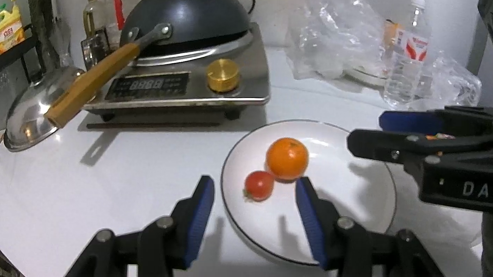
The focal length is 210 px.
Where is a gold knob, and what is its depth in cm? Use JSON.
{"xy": [222, 74], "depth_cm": 23.6}
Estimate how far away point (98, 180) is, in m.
0.22
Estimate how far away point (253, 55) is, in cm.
31.9
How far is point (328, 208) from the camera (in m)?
0.09
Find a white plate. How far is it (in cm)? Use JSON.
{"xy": [360, 187], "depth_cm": 20.9}
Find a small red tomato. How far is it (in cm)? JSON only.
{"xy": [259, 182], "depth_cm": 19.2}
